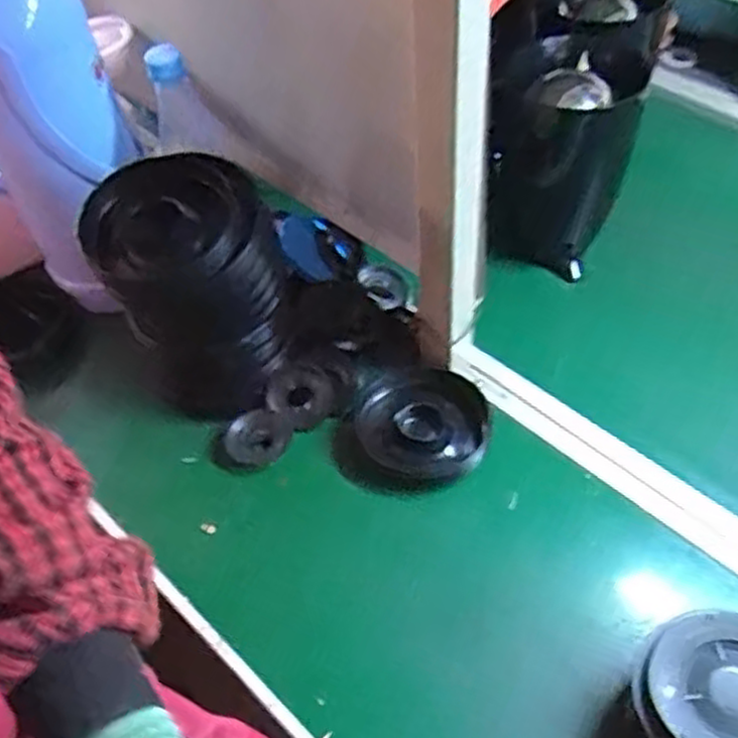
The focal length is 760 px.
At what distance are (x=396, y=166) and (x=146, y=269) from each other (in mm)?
219

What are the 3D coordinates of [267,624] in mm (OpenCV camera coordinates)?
(-80, 202, 572)

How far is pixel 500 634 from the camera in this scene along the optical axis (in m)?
0.56

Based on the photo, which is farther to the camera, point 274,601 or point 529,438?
point 529,438

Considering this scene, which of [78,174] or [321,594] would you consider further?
[78,174]

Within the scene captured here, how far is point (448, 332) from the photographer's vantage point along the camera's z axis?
0.69 metres

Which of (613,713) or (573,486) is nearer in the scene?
(613,713)

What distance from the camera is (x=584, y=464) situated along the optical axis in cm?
65.9

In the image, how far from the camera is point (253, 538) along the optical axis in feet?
2.05

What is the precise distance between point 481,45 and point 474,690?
0.45m

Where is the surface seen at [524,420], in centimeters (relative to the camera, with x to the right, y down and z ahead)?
(14.6, 5.1, 70.2)

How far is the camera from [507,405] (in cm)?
71.5

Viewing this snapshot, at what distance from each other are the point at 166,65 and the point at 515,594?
1.752ft

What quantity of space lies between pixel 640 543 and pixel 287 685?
0.30 meters

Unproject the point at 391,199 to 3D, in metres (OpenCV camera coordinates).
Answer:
(0.020, -0.142, 0.686)

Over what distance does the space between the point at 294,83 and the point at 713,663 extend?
587 millimetres

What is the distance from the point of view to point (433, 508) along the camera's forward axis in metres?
0.63

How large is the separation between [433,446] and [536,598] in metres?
0.16

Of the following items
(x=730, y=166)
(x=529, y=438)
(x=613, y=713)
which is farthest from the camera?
(x=730, y=166)

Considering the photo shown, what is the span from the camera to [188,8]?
0.81 metres

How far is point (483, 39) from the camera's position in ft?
1.72

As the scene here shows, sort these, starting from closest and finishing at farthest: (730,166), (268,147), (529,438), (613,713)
(613,713)
(529,438)
(268,147)
(730,166)

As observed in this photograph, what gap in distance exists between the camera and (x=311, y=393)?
0.71 meters
